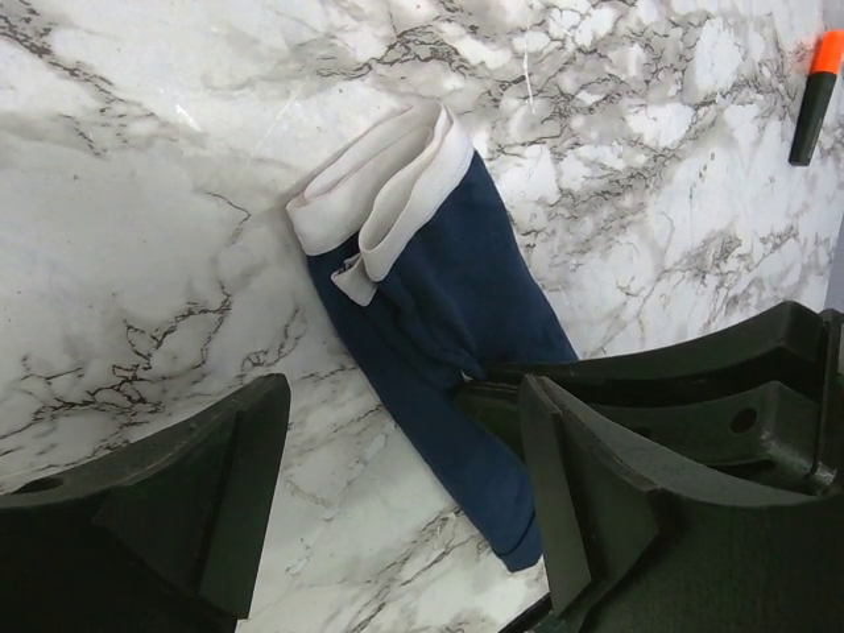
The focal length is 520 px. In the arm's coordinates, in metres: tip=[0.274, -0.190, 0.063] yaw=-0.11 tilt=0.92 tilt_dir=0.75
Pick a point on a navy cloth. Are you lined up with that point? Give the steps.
Navy cloth: at (458, 303)
Spot straight below the gripper: (316, 351)
Offset right in the picture ~ 0.054 m
Offset up in the picture ~ 0.013 m
Picture right, in the arm's axes = (cos(yaw), sin(yaw)) = (cos(-0.11), sin(-0.11)) = (0.994, -0.110)
Picture up, in the arm's axes = (-sin(yaw), cos(yaw)) = (0.110, 0.994)
Move = offset right * picture right + offset up * picture up = 0.054 * (0.994, -0.110) + 0.013 * (0.110, 0.994) = (0.055, 0.007) m
New position = tip + move = (0.274, -0.190) + (0.055, 0.007) = (0.329, -0.183) m
Distance to move = sqrt(0.055**2 + 0.007**2) = 0.055 m
Lined up (within 0.02 m)? 0.055 >= 0.02, so no
